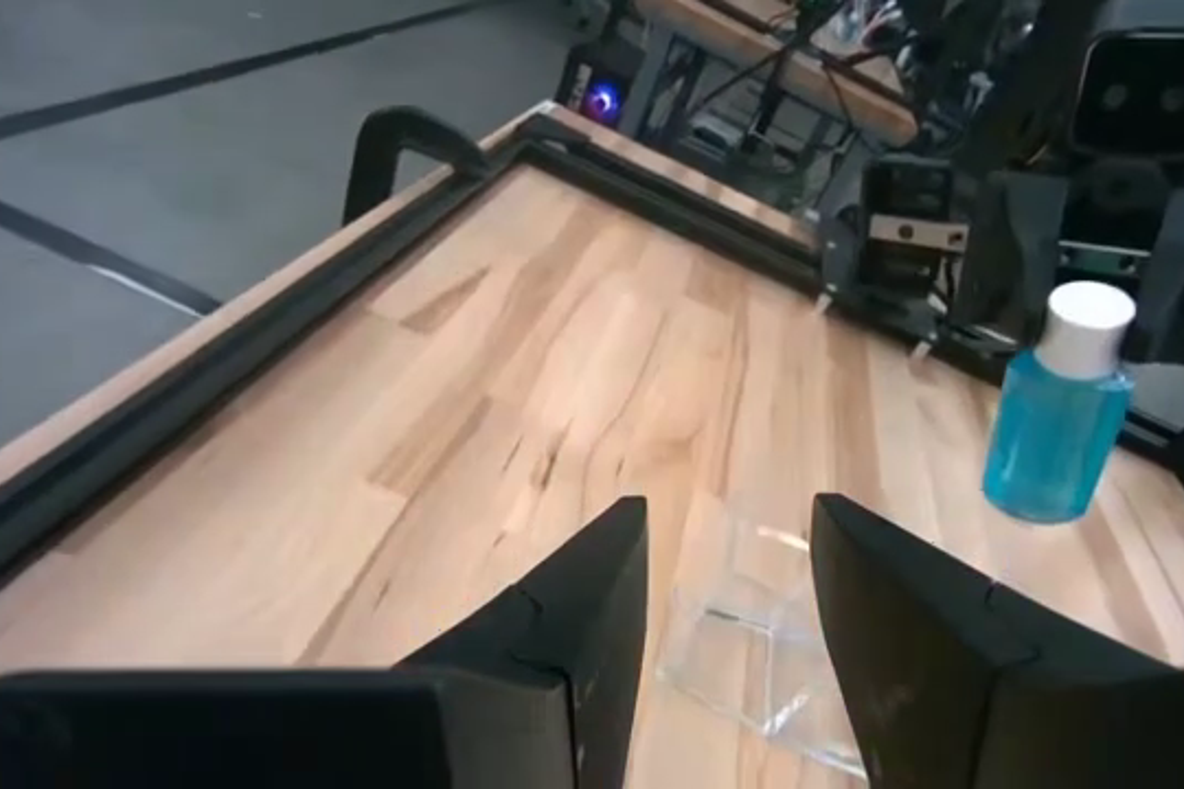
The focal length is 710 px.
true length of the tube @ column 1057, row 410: 0.08 metres.
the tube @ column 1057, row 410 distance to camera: 0.21 metres.
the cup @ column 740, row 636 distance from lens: 0.35 metres.
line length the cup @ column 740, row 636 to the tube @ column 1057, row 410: 0.19 metres.
